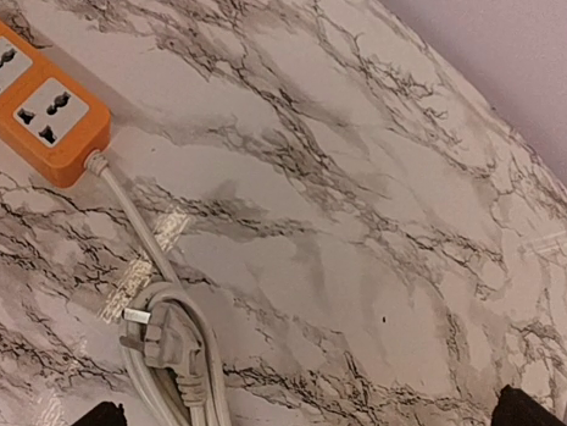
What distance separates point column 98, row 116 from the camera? Depth: 8.6 in.
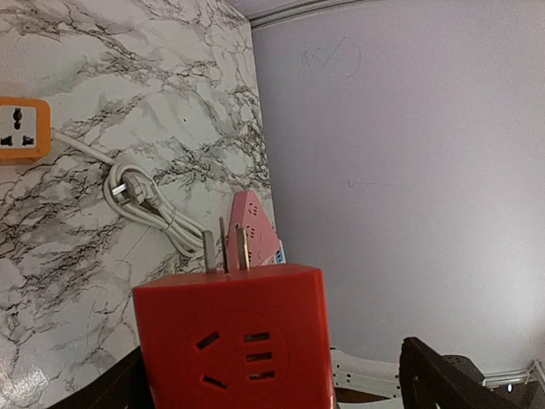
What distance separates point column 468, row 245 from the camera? Depth: 22.4 in.
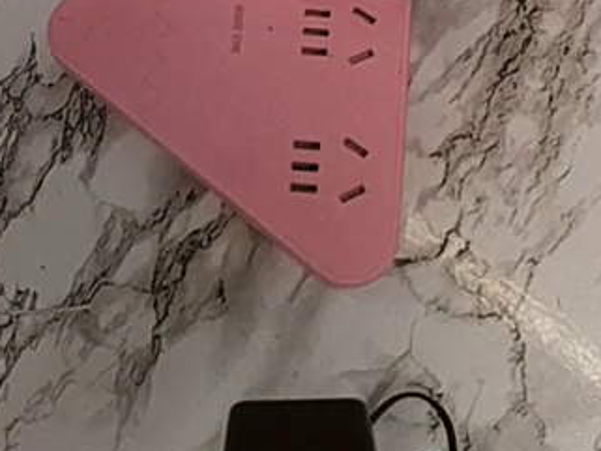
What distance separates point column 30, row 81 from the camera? Depth: 9.7 in.
